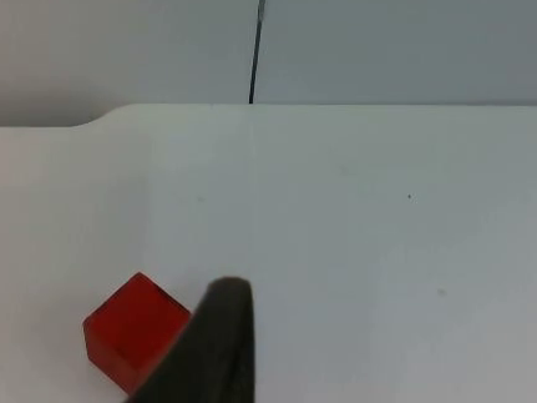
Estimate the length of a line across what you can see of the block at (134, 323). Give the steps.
Physical span ≈ 6.5 cm
Edges: (98, 369), (162, 291)
Apparent span = sqrt((162 - 98)^2 + (369 - 291)^2) = 101 px
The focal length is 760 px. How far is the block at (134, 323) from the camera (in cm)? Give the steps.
Distance = focal length * physical span / apparent span = 760 * 6.5 / 101 = 48.9 cm
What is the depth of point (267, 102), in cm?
70.2
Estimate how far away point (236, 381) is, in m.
0.085
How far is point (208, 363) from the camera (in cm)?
8.7
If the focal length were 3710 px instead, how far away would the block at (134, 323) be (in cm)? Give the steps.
Distance = focal length * physical span / apparent span = 3710 * 6.5 / 101 = 238.8 cm
